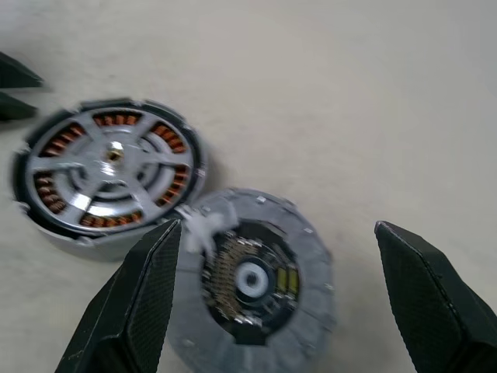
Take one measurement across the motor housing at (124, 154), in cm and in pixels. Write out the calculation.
True size: about 9.4 cm
Endpoints: (32, 220), (180, 116)
Apparent size = sqrt((180 - 32)^2 + (220 - 116)^2) = 181 px
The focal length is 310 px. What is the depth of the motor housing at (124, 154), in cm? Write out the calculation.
Depth = focal length * true size / apparent size = 310 * 9.4 / 181 = 16.1 cm
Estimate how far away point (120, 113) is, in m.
0.184
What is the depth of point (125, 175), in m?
0.161
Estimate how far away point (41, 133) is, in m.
0.169
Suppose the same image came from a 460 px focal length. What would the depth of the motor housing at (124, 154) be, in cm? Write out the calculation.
Depth = focal length * true size / apparent size = 460 * 9.4 / 181 = 23.9 cm
